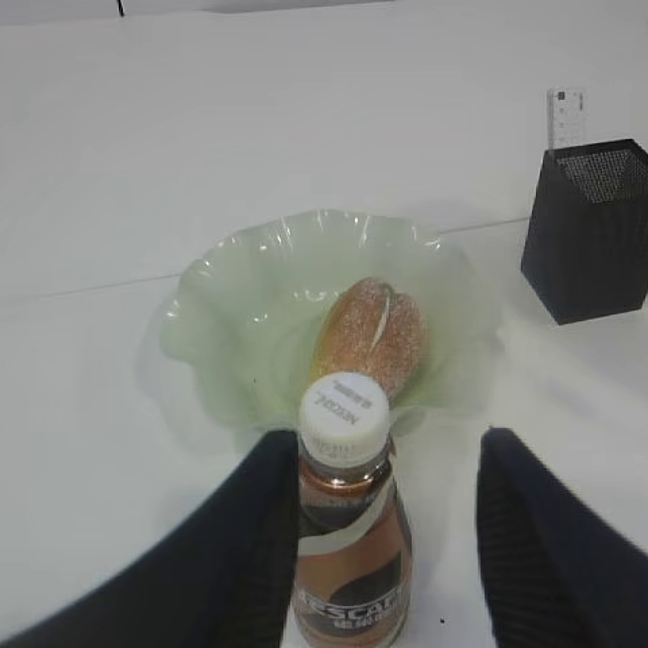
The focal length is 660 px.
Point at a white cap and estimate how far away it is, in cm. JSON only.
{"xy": [343, 408], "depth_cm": 23.2}
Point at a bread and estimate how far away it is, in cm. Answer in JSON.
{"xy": [373, 330], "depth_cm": 40.6}
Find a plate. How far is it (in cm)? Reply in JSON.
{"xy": [247, 307], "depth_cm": 48.5}
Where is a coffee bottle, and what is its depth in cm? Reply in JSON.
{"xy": [353, 577], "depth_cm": 26.8}
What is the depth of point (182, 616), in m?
0.065
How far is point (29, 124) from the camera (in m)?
0.730
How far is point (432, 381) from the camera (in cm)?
43.4
